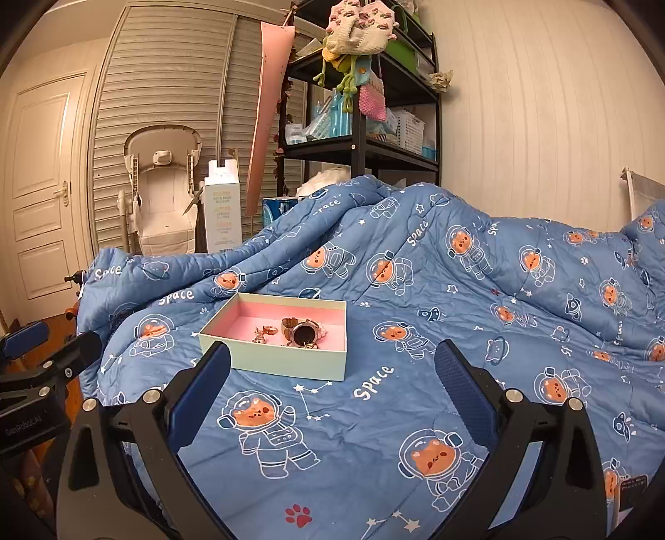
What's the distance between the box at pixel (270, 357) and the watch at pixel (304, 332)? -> 81 millimeters.
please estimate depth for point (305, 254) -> 603 millimeters.
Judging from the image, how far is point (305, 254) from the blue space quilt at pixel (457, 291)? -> 361 millimeters.
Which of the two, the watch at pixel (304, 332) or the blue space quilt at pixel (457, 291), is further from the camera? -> The blue space quilt.
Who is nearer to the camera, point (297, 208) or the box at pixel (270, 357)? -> The box at pixel (270, 357).
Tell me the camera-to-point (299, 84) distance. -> 1800 millimeters.
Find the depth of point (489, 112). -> 1034 millimeters.
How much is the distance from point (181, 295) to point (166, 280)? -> 42 millimeters.
